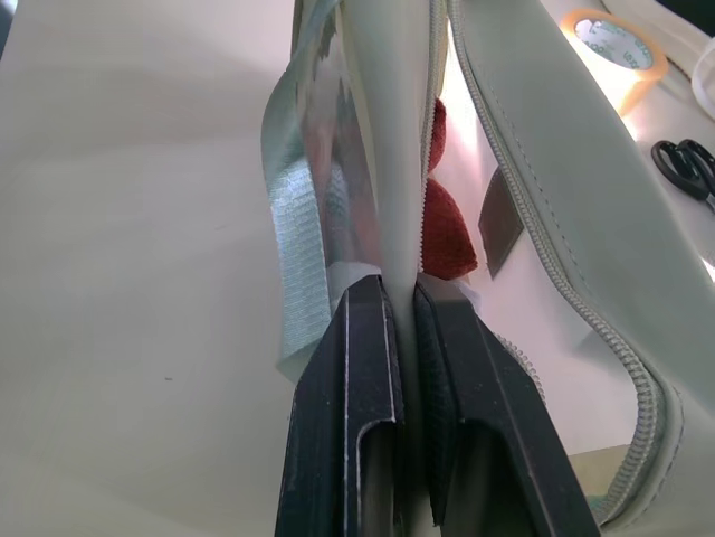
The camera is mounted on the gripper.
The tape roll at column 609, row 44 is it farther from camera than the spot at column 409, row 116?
Yes.
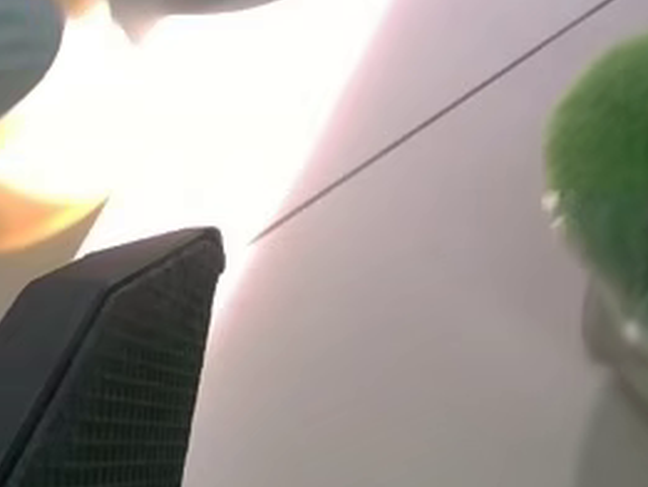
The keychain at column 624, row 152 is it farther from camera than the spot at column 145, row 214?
No.
